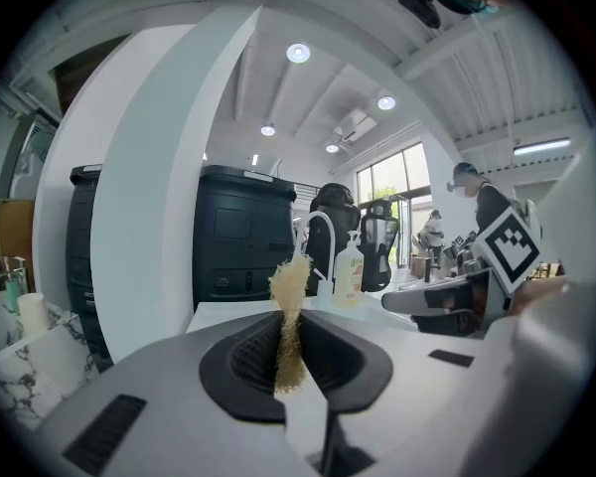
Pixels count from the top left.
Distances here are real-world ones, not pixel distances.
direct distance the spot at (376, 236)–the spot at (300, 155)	5.62 m.
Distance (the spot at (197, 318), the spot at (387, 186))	6.33 m.
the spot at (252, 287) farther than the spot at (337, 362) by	0.57 m.
